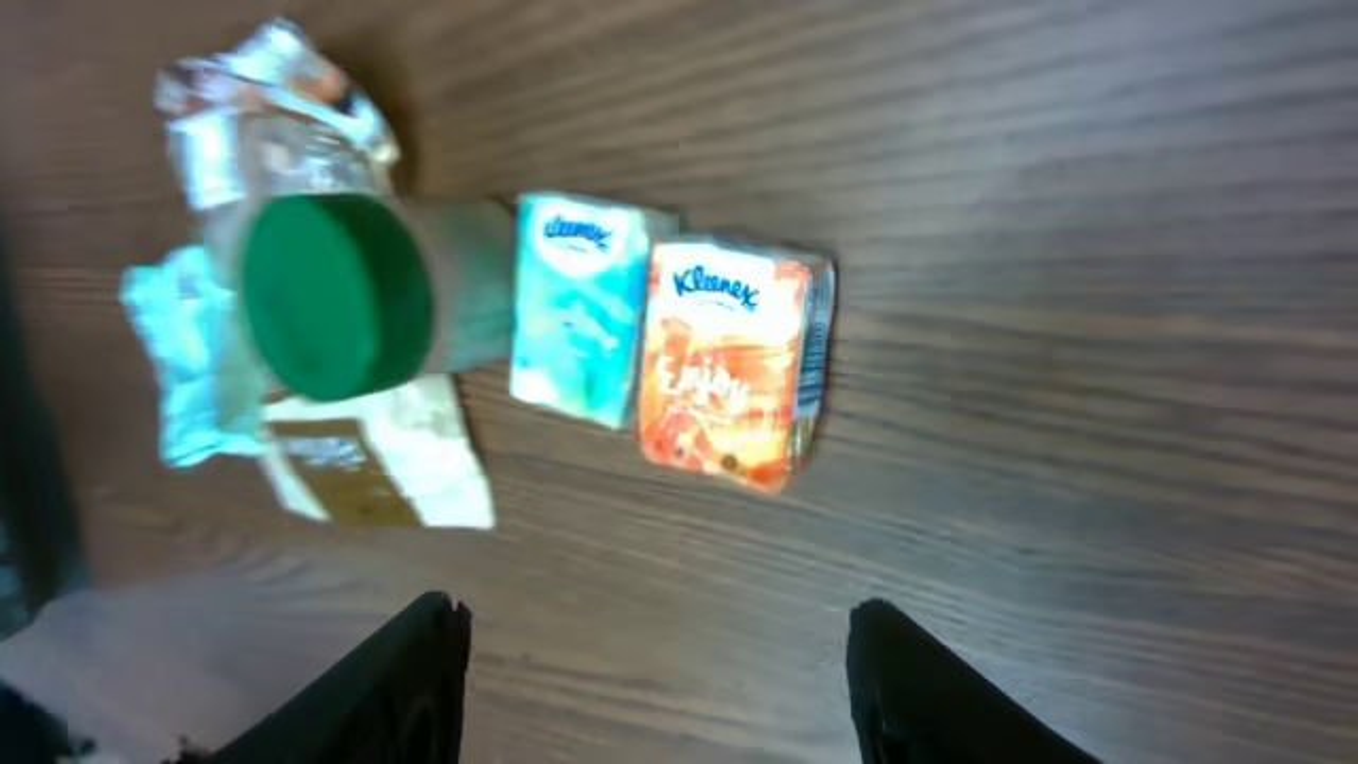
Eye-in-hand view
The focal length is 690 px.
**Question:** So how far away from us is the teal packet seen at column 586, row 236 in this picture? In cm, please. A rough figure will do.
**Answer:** It's roughly 23 centimeters from the lens.

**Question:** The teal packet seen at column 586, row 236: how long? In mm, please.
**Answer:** I make the teal packet seen at column 586, row 236 about 75 millimeters.

